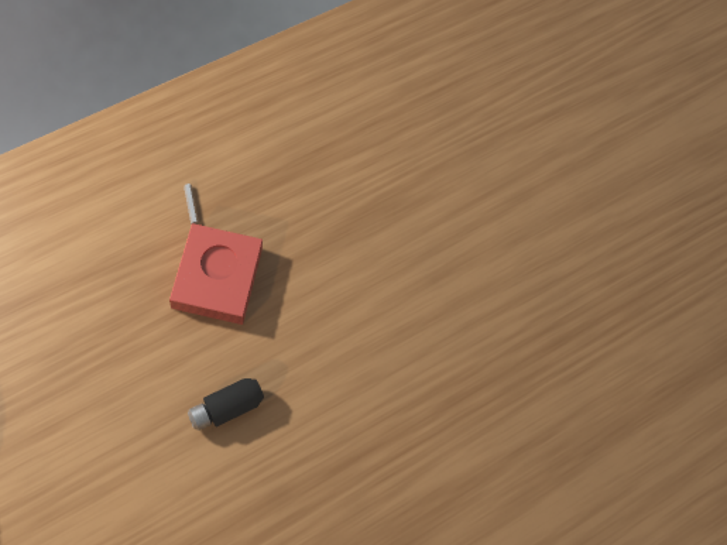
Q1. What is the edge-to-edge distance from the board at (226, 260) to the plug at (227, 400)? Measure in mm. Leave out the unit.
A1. 43

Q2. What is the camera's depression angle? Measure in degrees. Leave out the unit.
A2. 68

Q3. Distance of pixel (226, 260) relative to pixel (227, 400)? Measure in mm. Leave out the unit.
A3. 105

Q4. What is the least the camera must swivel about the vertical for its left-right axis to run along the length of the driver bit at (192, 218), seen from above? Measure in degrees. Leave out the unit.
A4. 76

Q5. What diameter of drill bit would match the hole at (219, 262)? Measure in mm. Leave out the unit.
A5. 27

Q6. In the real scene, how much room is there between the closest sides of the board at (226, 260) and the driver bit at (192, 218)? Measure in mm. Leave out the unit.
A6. 6

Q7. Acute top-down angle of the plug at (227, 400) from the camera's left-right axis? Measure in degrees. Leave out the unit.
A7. 28

